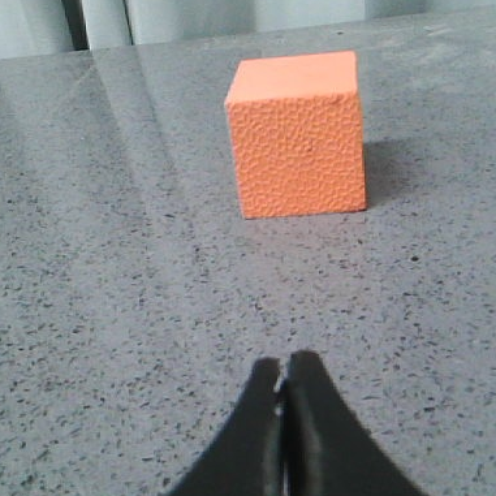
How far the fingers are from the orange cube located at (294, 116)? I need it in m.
0.183 m
